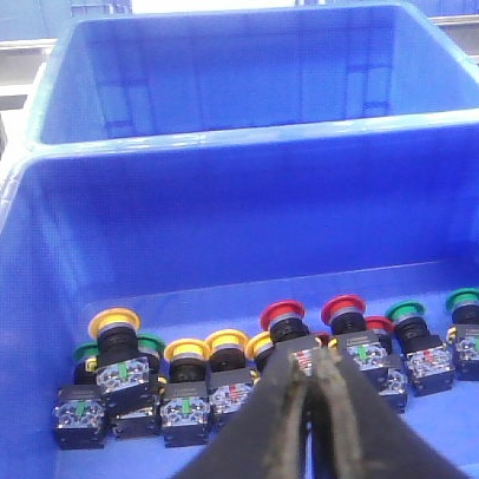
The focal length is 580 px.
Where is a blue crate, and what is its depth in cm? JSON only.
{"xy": [149, 76], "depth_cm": 74.2}
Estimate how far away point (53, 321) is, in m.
0.46
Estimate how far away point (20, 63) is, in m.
1.02
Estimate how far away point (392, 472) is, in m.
0.07
